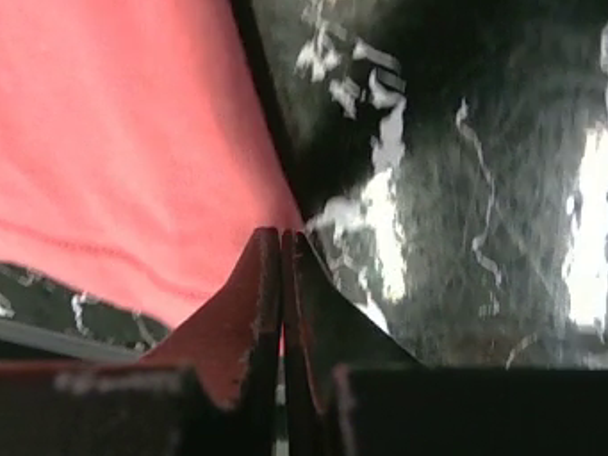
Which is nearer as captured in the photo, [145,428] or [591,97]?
[145,428]

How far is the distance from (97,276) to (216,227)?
0.05 metres

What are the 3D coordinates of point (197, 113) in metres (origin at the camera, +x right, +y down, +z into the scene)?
(-0.021, -0.022, 0.134)

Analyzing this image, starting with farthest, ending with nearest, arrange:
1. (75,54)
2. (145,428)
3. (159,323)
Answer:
(159,323), (75,54), (145,428)

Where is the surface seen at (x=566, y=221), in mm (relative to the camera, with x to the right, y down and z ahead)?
(49, -1, 131)

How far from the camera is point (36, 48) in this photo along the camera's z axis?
13.8cm

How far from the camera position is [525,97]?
0.11 m

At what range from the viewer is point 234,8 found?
11.9 centimetres

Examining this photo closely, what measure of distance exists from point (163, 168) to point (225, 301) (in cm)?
5.2

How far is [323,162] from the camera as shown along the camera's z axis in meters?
0.14

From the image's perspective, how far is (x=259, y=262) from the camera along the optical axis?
125mm

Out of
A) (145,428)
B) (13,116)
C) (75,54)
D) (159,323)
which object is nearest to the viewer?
(145,428)

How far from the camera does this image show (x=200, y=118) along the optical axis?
13.5 cm

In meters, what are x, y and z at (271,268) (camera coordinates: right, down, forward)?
(-0.006, 0.007, 0.122)

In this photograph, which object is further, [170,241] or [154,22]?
[170,241]

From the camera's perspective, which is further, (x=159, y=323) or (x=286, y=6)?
(x=159, y=323)

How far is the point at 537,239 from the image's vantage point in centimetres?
13.7

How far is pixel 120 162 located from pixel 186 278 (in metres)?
0.04

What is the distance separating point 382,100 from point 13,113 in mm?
86

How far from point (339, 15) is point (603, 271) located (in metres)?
0.07

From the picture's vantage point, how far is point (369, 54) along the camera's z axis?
0.12 m

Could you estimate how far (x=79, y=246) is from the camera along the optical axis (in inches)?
7.17

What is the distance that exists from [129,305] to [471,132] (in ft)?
0.36
